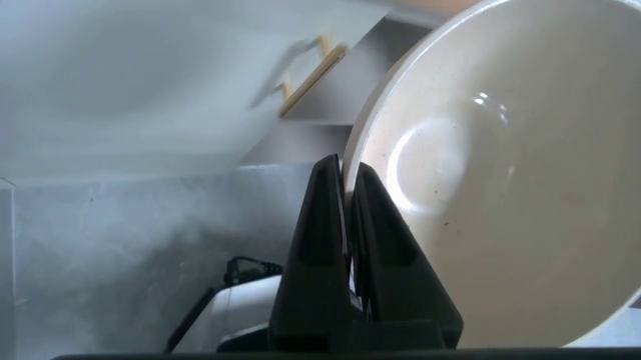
[request] I'd like the distance from the camera to the bowl at (501,171). In meters, please.
[reply] 0.166
[request] Quick one: depth of the spot at pixel (93,134)? In meters, please.
[reply] 0.386
[request] Depth estimate for the spot at pixel (300,187), please. In meters, please.
[reply] 1.004
[request] Pick the farther one: the spot at pixel (460,166) or the spot at pixel (339,45).
[reply] spot at pixel (339,45)
[request] how about the spot at pixel (141,45), is it farther than 0.5 metres from the camera
Reply YES or NO.
[reply] NO.
[request] I need the actual distance from the spot at pixel (460,166) to the bowl at (501,171), not the on-screen one. In meters, please.
[reply] 0.022
[request] what depth is the spot at pixel (542,56) at
In meters, please.
[reply] 0.138
[request] How far does the spot at pixel (475,314) lie from the point of view of this shot? In meters, please.
[reply] 0.150
